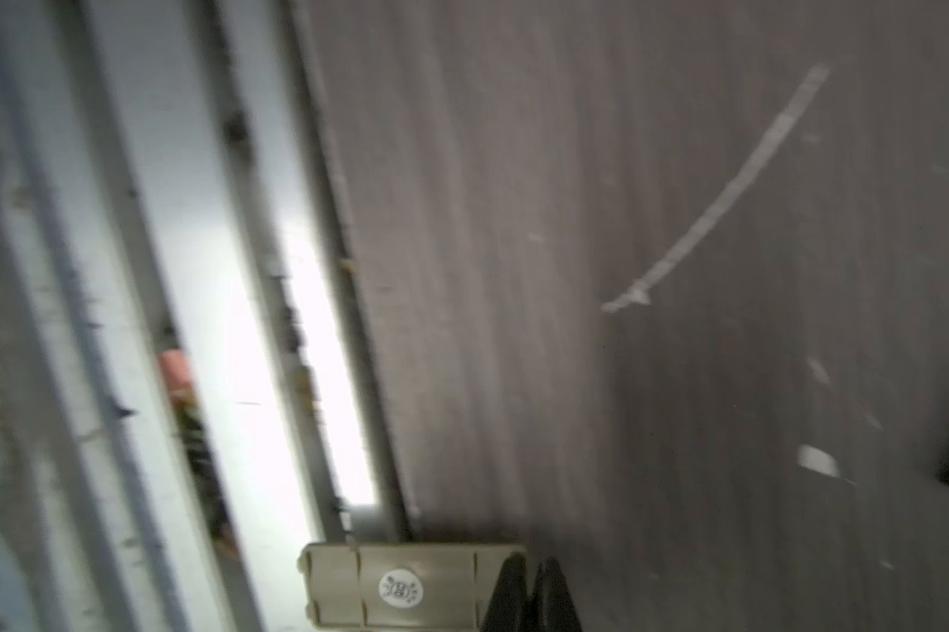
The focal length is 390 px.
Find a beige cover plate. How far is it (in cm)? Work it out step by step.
Pixel: (396, 587)
Edge pixels: (411, 543), (411, 631)
Size in pixels = 631 - 543 = 88 px
True size ≈ 2.1 cm
Distance = focal length * true size / size in pixels = 390 * 2.1 / 88 = 9.3 cm
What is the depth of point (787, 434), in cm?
11.1
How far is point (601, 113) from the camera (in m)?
0.099
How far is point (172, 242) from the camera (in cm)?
9.8
